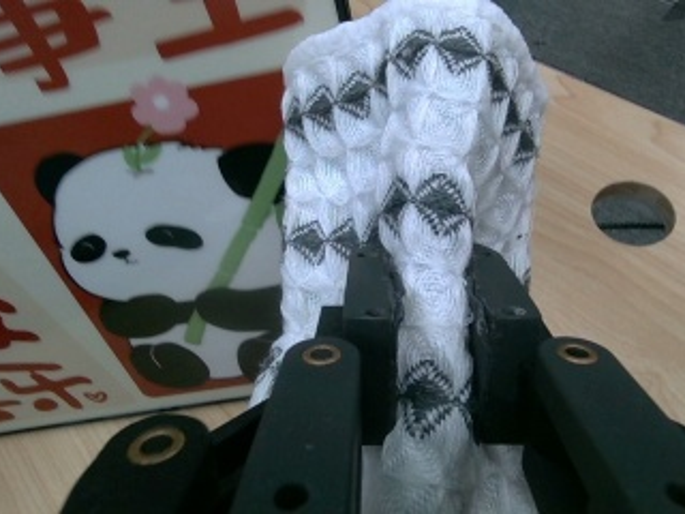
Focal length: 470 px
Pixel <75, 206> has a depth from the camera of 19 cm.
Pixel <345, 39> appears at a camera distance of 10 cm.
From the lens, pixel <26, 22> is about 14 cm away.
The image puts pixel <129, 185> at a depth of 18 cm.
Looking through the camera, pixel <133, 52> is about 15 cm away.
